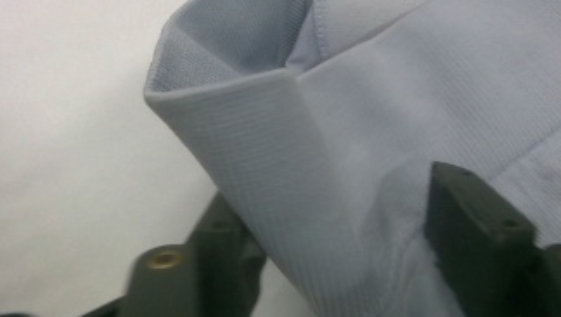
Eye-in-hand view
**Question:** Give me the range from the camera to pixel x=120, y=181.
**Answer:** 7 inches

**Question:** please estimate depth for pixel x=366, y=198
**Answer:** 4 inches

**Question:** Pixel x=371, y=18 — depth?
**Answer:** 5 inches

**Question:** Estimate the camera's range to pixel x=154, y=165.
**Answer:** 7 inches

